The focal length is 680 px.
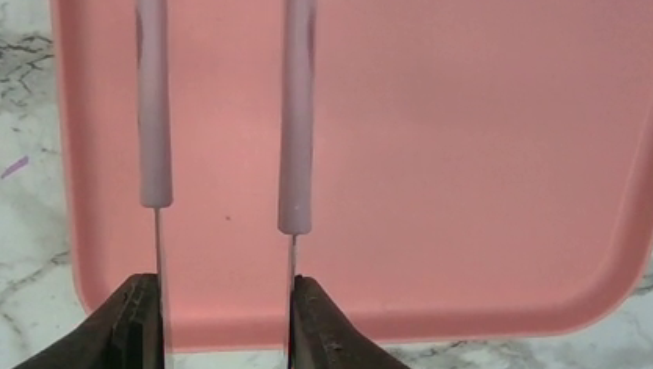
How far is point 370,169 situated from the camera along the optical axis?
0.252m

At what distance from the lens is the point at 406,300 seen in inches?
10.96

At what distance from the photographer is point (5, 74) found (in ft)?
0.699

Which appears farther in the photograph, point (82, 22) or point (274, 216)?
point (274, 216)

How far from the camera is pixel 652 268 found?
0.302m

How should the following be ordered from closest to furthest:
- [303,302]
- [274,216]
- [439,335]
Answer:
[303,302] < [274,216] < [439,335]

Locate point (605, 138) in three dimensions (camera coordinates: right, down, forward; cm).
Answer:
(10.3, -1.7, 26.7)

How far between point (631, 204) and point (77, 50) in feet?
0.708

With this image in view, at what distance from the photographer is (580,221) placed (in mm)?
279

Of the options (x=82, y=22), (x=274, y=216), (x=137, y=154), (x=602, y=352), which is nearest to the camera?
(x=82, y=22)

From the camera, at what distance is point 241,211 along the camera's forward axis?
24.7 centimetres

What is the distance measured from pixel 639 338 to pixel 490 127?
0.441 ft

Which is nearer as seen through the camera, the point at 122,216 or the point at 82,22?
the point at 82,22

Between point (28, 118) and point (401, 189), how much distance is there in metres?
0.135

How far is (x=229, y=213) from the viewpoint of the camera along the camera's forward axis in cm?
24.7

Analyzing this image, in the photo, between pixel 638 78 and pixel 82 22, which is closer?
pixel 82 22

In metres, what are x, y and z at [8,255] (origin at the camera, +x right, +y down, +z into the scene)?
(-0.117, 0.026, 0.237)

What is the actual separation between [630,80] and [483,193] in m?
0.065

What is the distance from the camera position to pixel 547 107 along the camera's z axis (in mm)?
257

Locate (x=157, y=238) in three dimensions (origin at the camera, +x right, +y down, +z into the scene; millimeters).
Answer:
(-62, 20, 243)

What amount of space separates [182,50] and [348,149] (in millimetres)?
69

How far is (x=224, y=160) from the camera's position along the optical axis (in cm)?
23.8

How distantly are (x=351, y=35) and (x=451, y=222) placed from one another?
8.4 cm
